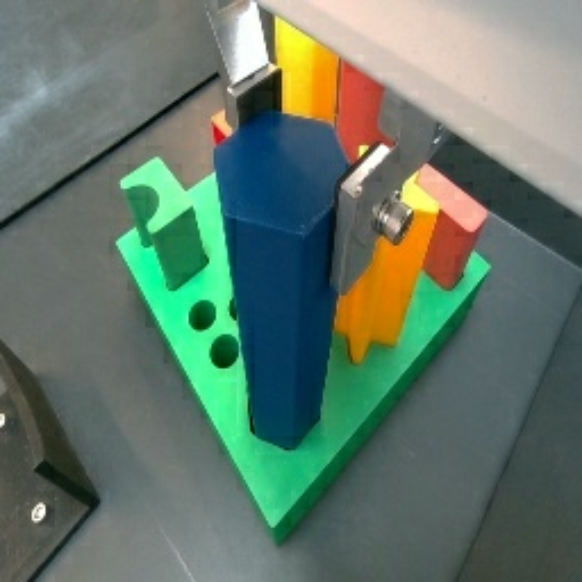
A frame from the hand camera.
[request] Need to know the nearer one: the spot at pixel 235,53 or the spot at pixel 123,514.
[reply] The spot at pixel 235,53
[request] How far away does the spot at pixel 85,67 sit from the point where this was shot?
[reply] 44.6cm
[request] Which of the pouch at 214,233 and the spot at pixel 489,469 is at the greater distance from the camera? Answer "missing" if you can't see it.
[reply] missing
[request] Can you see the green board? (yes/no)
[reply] Yes
